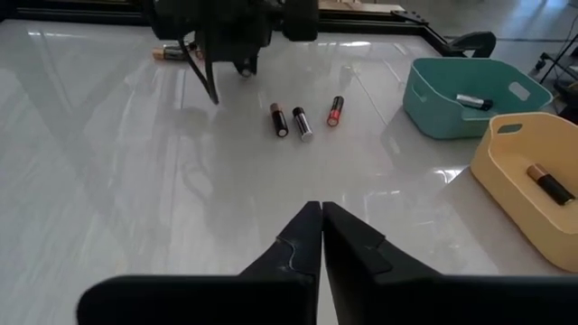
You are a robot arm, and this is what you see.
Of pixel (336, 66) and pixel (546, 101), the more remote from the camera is pixel (336, 66).
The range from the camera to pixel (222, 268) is 8.7 inches.
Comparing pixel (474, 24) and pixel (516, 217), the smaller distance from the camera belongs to pixel (516, 217).
